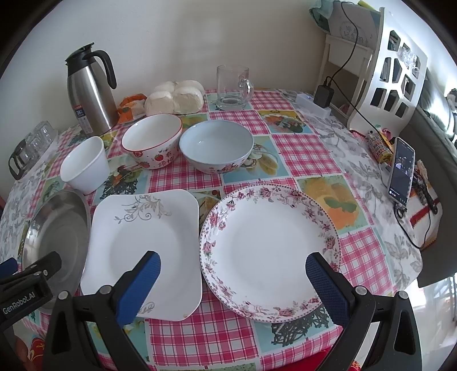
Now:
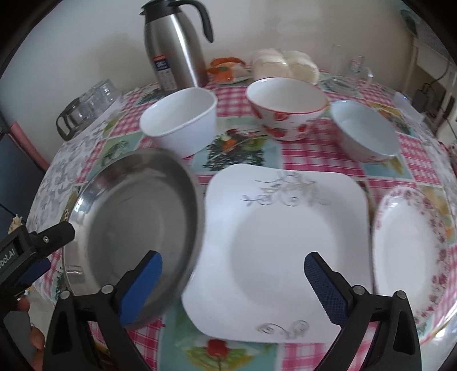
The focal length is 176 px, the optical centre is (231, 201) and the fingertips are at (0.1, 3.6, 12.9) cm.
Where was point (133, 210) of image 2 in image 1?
[61, 235]
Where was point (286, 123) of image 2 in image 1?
[145, 158]
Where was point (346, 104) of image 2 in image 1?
[203, 126]
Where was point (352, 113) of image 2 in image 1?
[208, 133]
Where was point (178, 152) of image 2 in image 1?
[84, 190]
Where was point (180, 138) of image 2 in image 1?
[83, 180]
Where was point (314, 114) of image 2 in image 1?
[163, 146]
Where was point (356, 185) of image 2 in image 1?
[192, 196]
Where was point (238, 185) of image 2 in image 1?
[111, 210]
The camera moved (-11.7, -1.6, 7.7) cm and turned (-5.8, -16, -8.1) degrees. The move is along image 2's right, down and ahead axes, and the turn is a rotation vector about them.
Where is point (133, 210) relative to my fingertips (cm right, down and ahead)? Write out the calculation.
Same point in image 1: (61, 235)
Lens distortion: too large to triangulate
Depth ≈ 20.9 cm
Right of the camera ≈ -13.1 cm
Down from the camera ≈ 1.3 cm
From the fingertips = (right, down, depth) - fingertips = (-13.1, 1.3, 20.9) - (0.1, 3.6, 12.9) = (-13.2, -2.3, 8.0) cm
Is that point where the fingertips would close? no
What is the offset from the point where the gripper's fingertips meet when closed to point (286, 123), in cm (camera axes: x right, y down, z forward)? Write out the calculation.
Same point in image 1: (145, 158)
Lens distortion: too large to triangulate
Depth ≈ 18.7 cm
Right of the camera ≈ 6.5 cm
Down from the camera ≈ -9.2 cm
From the fingertips = (right, down, depth) - fingertips = (6.5, -9.2, 18.7) - (0.1, 3.6, 12.9) = (6.4, -12.8, 5.8) cm
Is that point where the fingertips would close? no
